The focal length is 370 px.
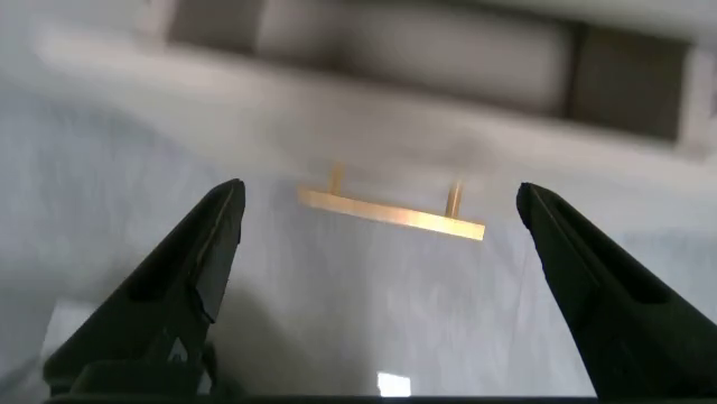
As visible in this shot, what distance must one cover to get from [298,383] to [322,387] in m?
0.044

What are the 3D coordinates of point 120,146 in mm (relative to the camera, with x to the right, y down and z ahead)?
(-482, -117, 749)

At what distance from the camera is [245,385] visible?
2.184 ft

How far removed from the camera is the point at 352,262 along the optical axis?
27.33 inches

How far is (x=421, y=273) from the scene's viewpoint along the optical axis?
0.688 m

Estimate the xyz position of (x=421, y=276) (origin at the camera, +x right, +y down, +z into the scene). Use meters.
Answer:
(0.123, 0.136, 0.687)

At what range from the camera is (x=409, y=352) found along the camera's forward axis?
66.6cm

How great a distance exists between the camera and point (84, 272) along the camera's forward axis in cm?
70.9

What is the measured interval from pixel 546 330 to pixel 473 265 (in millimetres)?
173

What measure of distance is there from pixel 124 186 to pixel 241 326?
1.202ft

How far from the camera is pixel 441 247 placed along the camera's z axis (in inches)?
27.32

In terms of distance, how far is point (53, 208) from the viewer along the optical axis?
28.91 inches

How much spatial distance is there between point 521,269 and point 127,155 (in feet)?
2.652

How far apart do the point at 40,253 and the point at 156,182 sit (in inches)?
10.26

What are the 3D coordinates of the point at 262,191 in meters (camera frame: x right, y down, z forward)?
(-0.182, -0.024, 0.720)

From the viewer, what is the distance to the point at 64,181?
74.3 centimetres

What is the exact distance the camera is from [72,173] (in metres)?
0.745

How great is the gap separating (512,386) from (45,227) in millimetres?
942
